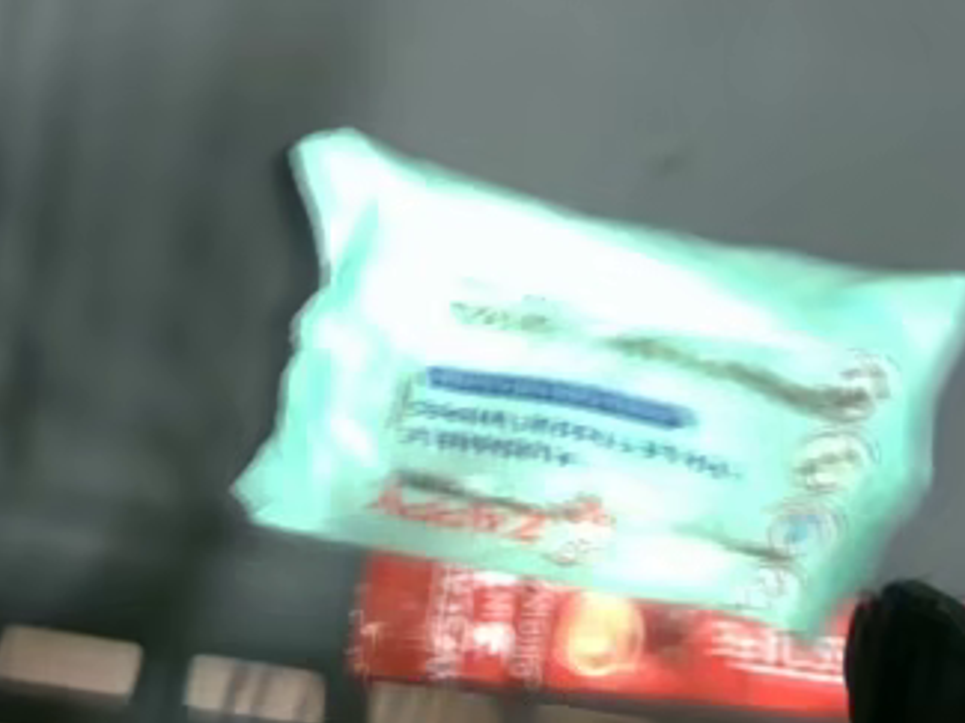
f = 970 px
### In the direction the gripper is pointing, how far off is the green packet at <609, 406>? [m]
Approx. 0.076m

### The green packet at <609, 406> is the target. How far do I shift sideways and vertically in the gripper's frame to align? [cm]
3.3cm right and 2.3cm down

